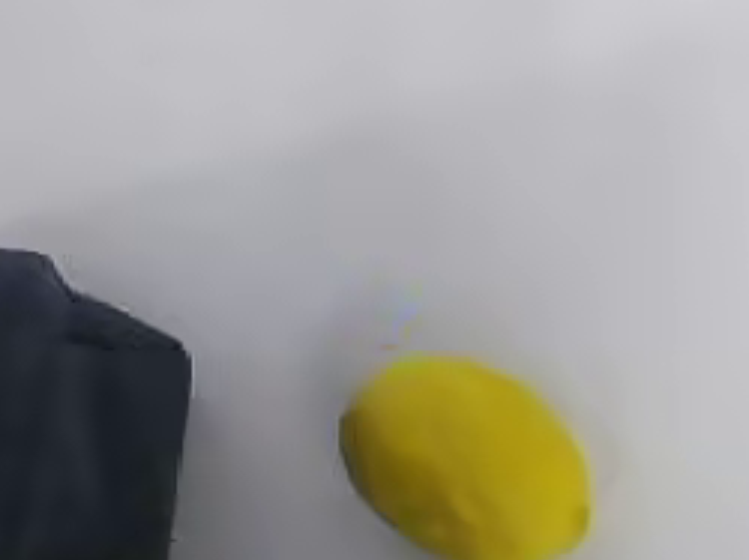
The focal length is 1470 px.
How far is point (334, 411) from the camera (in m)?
0.421
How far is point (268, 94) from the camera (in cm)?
44.3
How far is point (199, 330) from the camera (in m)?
0.429
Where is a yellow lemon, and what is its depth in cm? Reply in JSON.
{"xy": [465, 462], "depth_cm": 39.0}
